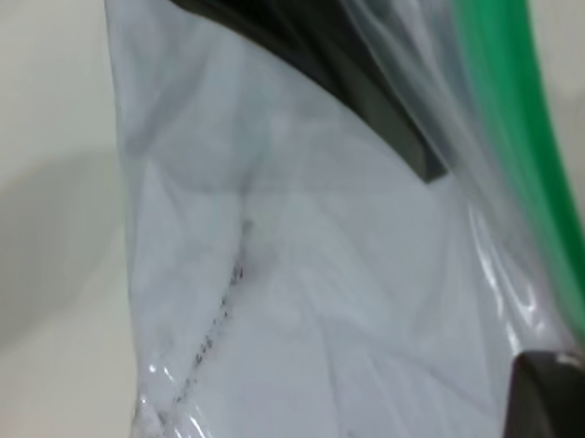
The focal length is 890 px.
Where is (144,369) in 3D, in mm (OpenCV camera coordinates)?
(-58, 59, 348)

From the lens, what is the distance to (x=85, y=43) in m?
0.470

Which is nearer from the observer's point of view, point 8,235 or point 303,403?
point 303,403

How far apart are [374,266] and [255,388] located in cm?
6.1

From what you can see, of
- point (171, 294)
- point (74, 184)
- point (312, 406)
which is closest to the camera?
point (312, 406)

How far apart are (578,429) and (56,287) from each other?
0.328m

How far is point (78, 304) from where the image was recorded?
0.387 meters

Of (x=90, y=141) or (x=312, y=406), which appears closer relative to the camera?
(x=312, y=406)

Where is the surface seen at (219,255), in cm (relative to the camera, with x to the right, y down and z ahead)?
(-2.9, 1.4, 35.4)

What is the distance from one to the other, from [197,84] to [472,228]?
0.509 ft

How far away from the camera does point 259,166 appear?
364 millimetres

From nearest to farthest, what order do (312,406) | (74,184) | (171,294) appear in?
(312,406) < (171,294) < (74,184)

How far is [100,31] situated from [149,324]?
186 mm

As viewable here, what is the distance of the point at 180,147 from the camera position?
1.284ft

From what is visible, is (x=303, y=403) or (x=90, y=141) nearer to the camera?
(x=303, y=403)

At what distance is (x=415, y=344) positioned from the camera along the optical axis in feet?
0.971

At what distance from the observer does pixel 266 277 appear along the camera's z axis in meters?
0.338

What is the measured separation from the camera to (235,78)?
38.8 centimetres

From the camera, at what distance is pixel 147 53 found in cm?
42.5

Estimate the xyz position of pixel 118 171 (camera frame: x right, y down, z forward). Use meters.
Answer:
(-0.081, -0.022, 0.411)

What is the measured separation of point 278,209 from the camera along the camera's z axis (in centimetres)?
34.9

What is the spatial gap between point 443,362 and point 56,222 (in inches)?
8.29

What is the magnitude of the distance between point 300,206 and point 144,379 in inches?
3.56
